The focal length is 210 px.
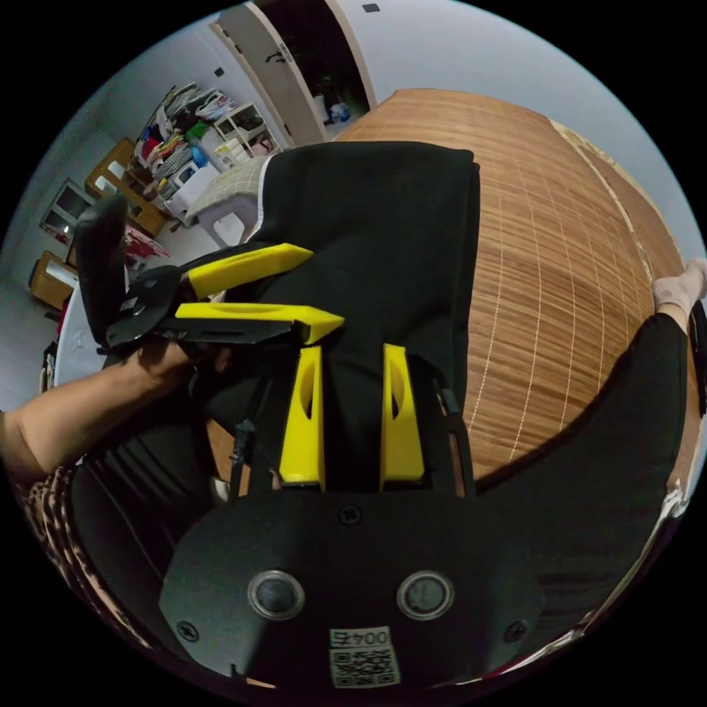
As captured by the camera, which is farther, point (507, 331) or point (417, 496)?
point (507, 331)

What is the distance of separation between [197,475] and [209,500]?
1.81 inches

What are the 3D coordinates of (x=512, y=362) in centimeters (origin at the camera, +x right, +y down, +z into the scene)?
(19.2, 0.6, 20.7)

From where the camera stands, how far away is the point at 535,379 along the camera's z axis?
19.5 centimetres

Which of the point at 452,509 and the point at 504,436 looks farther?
the point at 504,436

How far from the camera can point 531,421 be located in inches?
7.32

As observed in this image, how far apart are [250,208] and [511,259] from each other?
0.991 m

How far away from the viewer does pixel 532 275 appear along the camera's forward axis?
21.6 centimetres

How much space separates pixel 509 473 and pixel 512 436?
0.047 meters

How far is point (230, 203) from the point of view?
25.50 inches

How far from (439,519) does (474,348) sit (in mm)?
224

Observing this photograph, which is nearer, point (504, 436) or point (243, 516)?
point (243, 516)

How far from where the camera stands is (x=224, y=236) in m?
0.921

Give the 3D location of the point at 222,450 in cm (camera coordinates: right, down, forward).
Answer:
(-21.7, 15.1, 27.5)

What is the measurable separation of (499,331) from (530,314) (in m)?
0.058

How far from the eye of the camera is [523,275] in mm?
220

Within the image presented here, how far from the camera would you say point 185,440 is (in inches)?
9.64

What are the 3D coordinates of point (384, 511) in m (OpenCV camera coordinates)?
(0.008, 0.041, 0.045)

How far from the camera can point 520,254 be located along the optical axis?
0.226m

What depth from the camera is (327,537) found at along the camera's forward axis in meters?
0.040

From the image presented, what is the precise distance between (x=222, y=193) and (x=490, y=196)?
0.984m
